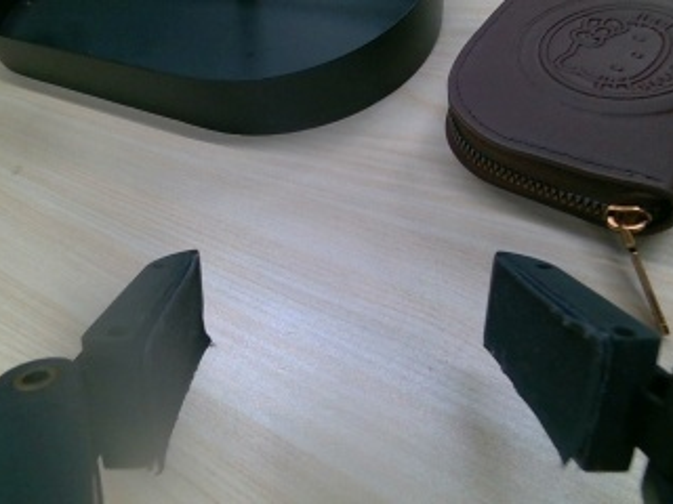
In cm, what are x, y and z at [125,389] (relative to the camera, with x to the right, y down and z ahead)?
(-3.2, 2.1, 6.6)

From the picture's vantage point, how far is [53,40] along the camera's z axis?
0.27m

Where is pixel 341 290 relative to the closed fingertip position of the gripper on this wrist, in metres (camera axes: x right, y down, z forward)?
(0.001, 0.007, 0.040)

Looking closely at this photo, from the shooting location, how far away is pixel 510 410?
0.13 metres

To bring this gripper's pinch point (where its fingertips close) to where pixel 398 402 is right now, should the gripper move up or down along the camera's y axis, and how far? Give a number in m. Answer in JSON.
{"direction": "down", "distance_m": 0.037}

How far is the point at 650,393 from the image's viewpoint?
70 millimetres

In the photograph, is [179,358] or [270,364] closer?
[179,358]

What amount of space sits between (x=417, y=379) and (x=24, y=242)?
16.8 centimetres

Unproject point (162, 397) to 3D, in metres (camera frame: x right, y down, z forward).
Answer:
(-0.029, 0.024, 0.074)

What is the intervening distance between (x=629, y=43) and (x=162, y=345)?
0.564ft

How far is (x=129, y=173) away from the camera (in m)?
0.20

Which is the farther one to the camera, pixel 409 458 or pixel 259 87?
pixel 259 87

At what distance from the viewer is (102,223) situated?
0.602 ft

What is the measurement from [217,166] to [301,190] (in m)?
0.04

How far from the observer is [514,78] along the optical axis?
0.16 m

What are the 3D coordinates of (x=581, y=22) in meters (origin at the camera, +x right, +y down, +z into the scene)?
(0.086, -0.081, 0.166)

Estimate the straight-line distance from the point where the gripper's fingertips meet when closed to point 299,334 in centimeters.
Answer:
4.2

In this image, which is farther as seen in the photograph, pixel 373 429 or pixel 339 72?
pixel 339 72

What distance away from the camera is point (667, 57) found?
15.1cm

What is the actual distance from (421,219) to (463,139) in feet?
0.10

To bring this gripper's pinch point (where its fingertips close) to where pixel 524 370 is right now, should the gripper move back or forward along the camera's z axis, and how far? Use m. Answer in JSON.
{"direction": "back", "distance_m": 0.025}

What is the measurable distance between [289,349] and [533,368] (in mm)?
79

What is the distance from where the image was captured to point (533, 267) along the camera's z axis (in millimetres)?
90

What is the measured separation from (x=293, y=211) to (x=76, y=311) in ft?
0.29

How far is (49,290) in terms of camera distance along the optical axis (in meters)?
0.17

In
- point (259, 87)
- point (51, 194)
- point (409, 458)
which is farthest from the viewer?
point (51, 194)

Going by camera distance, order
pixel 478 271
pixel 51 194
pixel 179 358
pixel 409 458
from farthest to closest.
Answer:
pixel 51 194
pixel 478 271
pixel 409 458
pixel 179 358
